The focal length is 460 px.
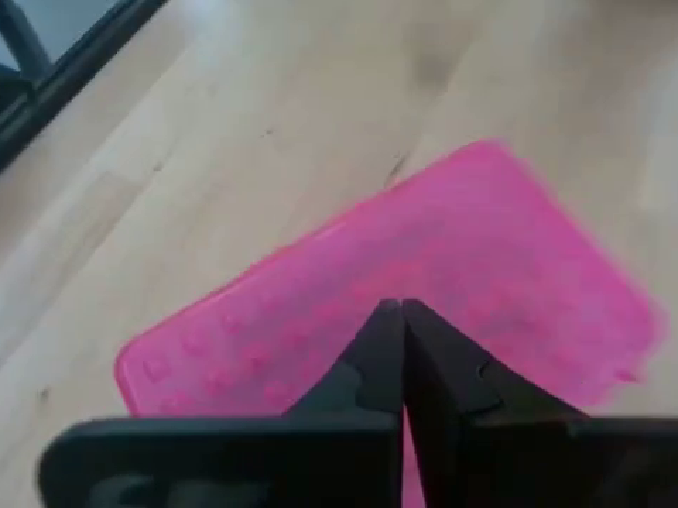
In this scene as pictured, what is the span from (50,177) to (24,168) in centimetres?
2.0

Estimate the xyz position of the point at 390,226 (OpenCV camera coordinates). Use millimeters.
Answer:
(23, -12, 201)

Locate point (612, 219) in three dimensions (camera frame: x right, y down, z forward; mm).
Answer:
(164, -21, 268)

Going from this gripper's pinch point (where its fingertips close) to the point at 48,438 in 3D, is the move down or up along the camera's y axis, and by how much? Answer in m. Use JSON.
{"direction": "down", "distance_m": 0.073}

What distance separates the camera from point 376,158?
0.291m

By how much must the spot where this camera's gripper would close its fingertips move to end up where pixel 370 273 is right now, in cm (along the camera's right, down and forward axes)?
(-0.1, -1.0, 8.3)

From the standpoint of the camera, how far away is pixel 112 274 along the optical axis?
0.867 ft

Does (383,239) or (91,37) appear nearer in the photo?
(383,239)

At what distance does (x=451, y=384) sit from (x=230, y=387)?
0.418 ft

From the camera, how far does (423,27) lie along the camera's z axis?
13.31 inches

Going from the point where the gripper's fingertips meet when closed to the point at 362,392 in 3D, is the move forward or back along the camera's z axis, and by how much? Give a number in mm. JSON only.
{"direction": "back", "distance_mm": 45}

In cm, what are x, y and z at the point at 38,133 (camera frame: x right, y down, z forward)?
(-20.3, -8.2, 31.3)

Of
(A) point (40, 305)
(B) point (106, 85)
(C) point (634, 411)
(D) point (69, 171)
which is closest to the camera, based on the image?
(C) point (634, 411)

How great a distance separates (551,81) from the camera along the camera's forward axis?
0.313m

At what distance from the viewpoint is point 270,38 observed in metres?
0.338

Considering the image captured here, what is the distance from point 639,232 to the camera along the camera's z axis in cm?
26.4

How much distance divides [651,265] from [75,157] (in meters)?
0.359

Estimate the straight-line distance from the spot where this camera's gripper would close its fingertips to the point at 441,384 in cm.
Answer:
4.2

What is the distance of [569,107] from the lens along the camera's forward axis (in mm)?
303

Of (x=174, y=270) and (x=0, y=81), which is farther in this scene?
(x=0, y=81)

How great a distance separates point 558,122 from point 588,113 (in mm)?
23

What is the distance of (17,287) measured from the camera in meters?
0.263

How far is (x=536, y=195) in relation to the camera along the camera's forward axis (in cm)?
20.4

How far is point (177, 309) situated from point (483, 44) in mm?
278

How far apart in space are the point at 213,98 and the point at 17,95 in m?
0.133

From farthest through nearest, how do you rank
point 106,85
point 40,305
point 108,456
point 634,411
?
point 106,85 → point 40,305 → point 634,411 → point 108,456
